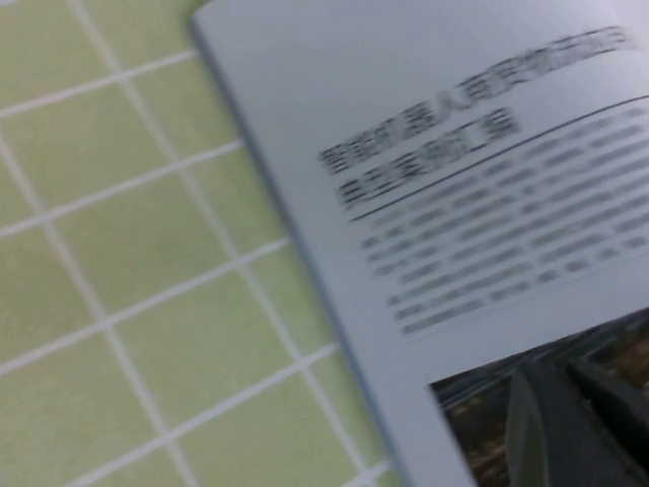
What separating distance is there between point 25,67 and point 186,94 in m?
0.05

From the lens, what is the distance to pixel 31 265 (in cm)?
19.2

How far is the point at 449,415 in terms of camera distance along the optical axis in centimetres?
20.8

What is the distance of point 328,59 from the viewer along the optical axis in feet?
0.81

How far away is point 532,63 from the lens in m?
0.26

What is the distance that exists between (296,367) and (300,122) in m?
0.09

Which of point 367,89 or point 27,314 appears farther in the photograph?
point 367,89

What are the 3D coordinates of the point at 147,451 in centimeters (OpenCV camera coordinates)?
(-5.4, 6.2, 18.5)

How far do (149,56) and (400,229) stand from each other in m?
0.11

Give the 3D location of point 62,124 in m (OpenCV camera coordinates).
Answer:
(-0.090, -0.041, 0.209)

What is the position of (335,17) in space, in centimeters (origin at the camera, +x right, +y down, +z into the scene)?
(0.4, -9.5, 25.4)

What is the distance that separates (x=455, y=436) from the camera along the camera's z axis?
0.21 m

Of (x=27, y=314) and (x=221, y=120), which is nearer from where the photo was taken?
(x=27, y=314)

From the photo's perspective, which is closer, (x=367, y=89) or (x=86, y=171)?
(x=86, y=171)

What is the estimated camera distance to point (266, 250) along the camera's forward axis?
212 millimetres

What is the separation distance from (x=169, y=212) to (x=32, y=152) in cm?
4.8

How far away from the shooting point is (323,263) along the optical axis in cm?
21.6

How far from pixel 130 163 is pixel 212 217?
0.03m

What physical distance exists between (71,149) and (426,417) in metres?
0.15

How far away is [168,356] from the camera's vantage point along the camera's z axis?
0.638 ft

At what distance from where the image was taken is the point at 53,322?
0.19 meters
